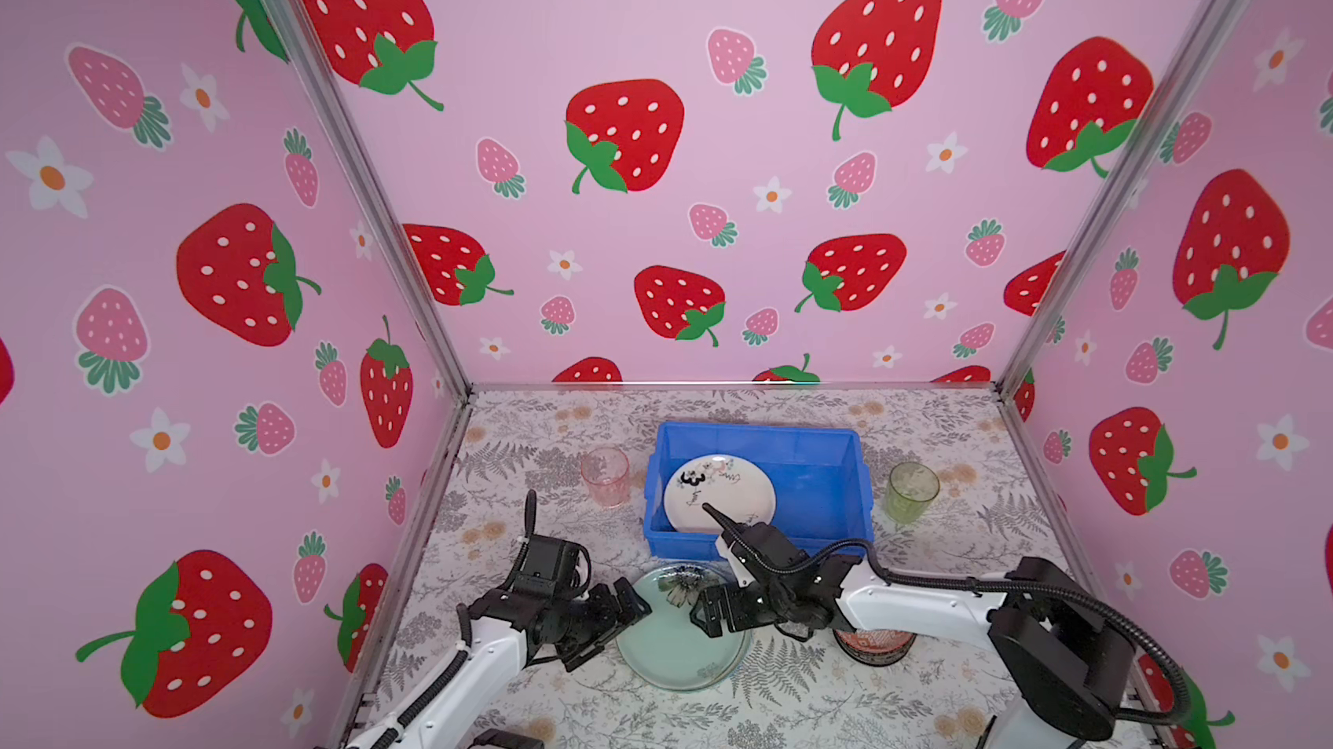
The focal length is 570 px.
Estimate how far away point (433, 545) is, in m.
1.003
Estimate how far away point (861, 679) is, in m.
0.853
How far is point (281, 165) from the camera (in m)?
0.755
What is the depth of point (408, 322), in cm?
109.2
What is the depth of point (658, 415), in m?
1.198
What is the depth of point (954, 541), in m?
1.003
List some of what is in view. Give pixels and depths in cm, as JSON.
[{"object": "pink translucent cup", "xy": [607, 476], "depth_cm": 108.9}]
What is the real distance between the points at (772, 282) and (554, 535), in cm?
61.6
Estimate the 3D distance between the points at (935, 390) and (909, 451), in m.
0.194
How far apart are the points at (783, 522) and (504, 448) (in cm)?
56.9
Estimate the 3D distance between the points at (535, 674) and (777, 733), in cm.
36.8
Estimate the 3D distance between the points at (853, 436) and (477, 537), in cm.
69.2
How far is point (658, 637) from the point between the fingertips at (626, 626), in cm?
5.3
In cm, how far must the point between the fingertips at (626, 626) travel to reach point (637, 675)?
7.2
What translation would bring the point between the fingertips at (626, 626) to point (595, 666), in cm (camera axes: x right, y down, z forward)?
-4.9, 6.6, 1.6
